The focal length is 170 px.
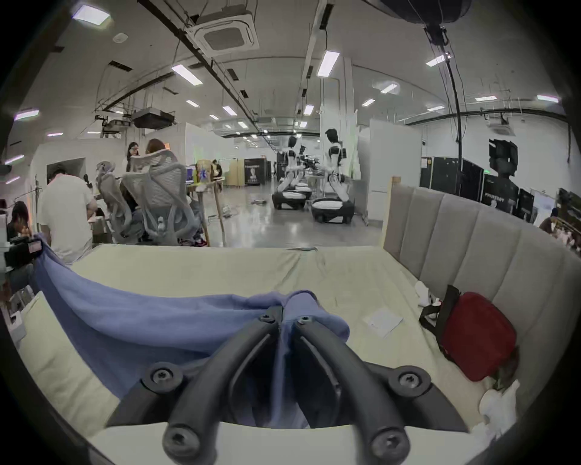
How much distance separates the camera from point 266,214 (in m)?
3.287

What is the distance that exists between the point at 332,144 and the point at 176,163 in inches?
89.68

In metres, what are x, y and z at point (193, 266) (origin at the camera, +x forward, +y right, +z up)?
(0.648, -0.411, -0.145)

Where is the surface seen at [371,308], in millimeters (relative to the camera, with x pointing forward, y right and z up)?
(446, 240, -226)

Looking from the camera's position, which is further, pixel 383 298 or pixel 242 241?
pixel 242 241

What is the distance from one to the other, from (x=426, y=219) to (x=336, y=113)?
5454mm

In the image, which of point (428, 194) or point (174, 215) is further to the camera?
point (174, 215)

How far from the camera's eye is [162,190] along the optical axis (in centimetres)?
93.4

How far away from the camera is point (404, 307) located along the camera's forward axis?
0.427 metres

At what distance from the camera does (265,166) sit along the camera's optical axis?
626.8cm

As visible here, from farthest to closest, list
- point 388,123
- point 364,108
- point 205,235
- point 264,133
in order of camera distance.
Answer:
point 264,133 > point 364,108 > point 388,123 > point 205,235

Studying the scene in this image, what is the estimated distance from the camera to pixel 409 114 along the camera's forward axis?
186.57 inches

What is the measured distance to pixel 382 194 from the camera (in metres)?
2.566

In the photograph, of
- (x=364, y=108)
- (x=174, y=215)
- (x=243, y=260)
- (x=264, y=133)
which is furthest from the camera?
(x=264, y=133)

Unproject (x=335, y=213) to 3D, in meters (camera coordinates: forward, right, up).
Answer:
(2.618, 0.692, 0.298)

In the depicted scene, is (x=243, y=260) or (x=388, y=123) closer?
(x=243, y=260)

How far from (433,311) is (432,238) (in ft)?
0.902

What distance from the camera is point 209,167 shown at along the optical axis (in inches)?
65.04

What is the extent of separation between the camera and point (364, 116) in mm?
5075

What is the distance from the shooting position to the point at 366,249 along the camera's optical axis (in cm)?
81.1

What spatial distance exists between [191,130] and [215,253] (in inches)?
265.91

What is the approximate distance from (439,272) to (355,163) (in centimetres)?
306.9

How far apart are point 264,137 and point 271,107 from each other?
137.5cm
